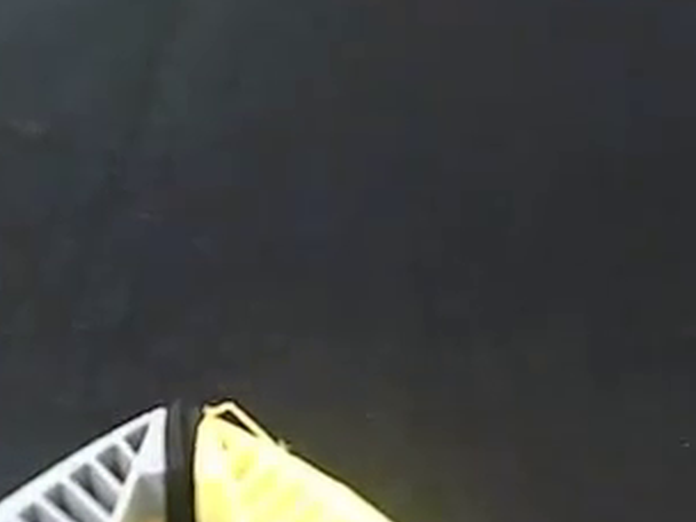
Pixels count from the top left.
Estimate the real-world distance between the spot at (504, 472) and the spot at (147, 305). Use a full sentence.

Measured point to point, the spot at (504, 472) and the spot at (147, 305) are 9.9 cm apart.

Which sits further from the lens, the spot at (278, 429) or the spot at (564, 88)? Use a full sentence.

For the spot at (564, 88) versus the spot at (278, 429), the deeper object is the spot at (564, 88).

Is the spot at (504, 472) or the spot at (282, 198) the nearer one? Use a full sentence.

From the camera's viewpoint, the closer of the spot at (504, 472) and the spot at (282, 198) is the spot at (504, 472).

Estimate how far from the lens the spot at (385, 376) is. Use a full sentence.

In this image, the depth of the spot at (385, 376) is roughly 26.4 cm.

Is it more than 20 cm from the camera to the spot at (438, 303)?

Yes

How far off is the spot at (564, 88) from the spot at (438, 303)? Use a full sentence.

A string stretched from the spot at (438, 303) to the spot at (564, 88) would measure 9.6 cm.

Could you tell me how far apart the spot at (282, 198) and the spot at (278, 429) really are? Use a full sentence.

The spot at (278, 429) lies at a distance from the spot at (282, 198) of about 7.5 cm.

